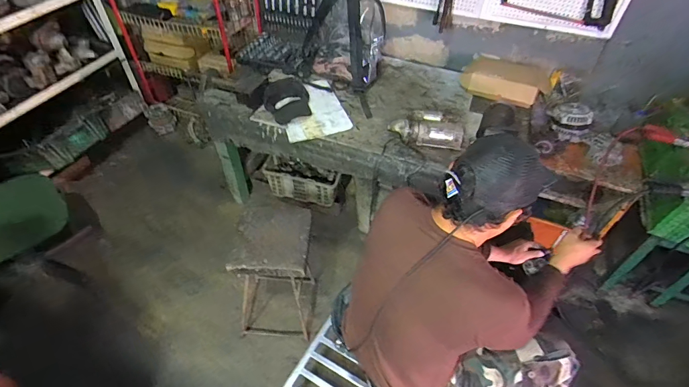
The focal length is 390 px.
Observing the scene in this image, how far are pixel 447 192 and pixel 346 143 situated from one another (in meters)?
0.722

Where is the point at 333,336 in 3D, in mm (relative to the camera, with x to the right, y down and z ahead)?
(-36, 472, 1270)

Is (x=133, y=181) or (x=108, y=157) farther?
(x=108, y=157)

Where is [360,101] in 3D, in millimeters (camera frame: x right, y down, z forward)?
(70, -409, 1711)

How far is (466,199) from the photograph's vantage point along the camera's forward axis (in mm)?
785

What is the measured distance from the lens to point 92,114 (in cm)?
204.7

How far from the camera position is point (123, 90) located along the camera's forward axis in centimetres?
234.4

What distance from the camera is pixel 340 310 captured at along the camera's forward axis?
1.251 metres

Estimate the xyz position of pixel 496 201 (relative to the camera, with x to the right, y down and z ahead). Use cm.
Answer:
(30.6, 1.5, 77.4)

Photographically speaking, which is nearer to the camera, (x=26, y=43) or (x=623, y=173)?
(x=623, y=173)

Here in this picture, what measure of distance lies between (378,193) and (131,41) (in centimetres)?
177.4

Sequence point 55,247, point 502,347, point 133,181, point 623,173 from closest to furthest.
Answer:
point 502,347
point 623,173
point 55,247
point 133,181

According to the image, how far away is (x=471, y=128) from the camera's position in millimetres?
1525

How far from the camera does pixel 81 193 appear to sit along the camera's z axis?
2074 mm

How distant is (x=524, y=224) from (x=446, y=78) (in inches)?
34.56

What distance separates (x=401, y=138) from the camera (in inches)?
57.71

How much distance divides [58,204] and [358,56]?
1414mm

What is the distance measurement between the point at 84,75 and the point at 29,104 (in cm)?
30.3

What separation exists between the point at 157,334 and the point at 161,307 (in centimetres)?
14.5

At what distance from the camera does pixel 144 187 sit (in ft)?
6.697

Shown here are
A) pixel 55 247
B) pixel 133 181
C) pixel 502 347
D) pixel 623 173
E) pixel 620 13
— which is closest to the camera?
pixel 502 347

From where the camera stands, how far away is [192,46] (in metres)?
2.206

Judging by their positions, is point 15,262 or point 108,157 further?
point 108,157
